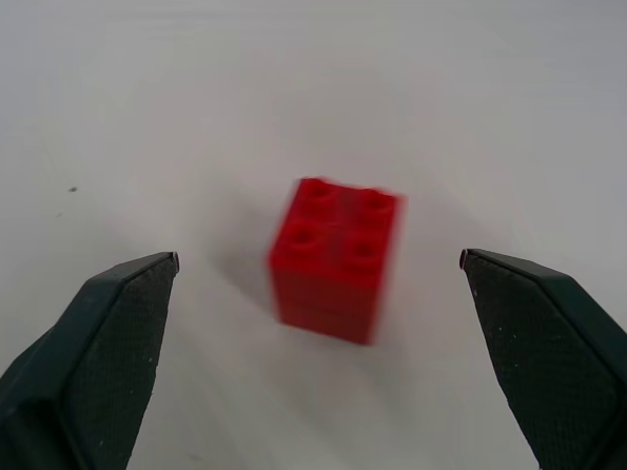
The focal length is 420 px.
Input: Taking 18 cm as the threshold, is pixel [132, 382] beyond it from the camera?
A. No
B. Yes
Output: A. No
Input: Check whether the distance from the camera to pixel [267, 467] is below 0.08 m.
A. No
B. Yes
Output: A. No
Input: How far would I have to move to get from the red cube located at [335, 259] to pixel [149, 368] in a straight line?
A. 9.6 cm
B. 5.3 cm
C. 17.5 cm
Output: B. 5.3 cm
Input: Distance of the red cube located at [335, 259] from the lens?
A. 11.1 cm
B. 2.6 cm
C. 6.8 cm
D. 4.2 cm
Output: A. 11.1 cm
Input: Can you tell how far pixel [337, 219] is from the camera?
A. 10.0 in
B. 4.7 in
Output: B. 4.7 in
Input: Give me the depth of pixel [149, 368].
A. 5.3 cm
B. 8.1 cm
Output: B. 8.1 cm
